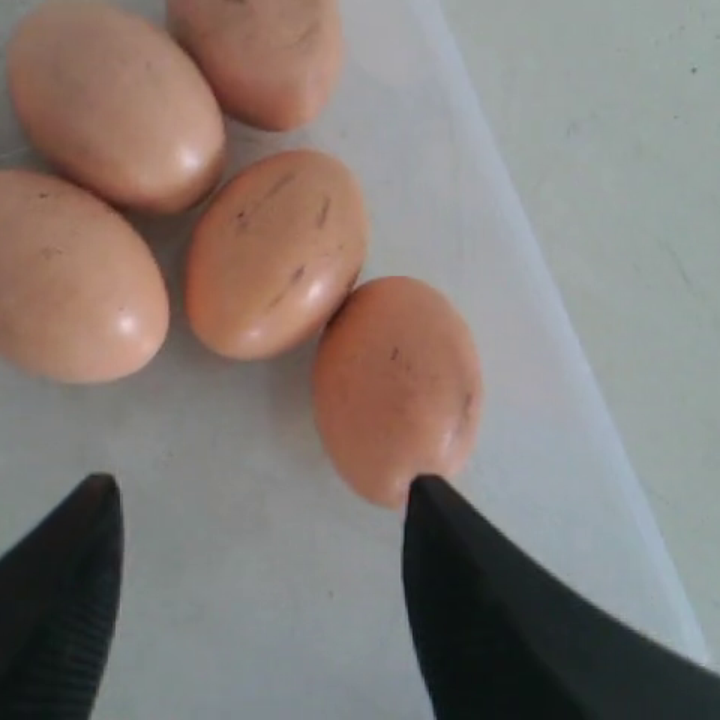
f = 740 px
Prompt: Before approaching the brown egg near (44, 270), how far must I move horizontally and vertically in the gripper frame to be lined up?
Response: Move the gripper 0.047 m left and 0.030 m up.

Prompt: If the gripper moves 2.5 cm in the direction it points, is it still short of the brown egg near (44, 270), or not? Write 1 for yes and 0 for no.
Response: 1

